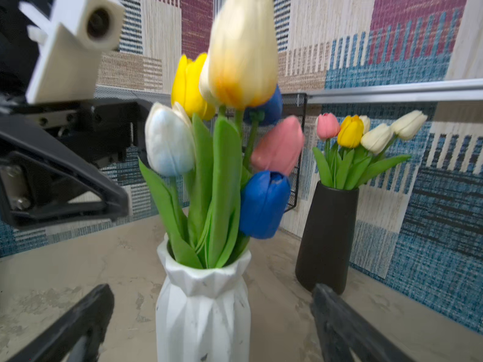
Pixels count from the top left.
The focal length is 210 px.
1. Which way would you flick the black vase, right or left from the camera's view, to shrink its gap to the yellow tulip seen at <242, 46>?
left
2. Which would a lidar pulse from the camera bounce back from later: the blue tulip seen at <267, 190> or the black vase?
the black vase
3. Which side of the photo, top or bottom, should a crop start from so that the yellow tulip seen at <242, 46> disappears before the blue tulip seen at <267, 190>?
top
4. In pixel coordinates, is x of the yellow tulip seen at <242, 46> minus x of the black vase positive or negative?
negative
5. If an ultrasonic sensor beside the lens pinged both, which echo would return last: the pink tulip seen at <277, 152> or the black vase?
the black vase
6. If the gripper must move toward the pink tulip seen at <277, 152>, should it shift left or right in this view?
right
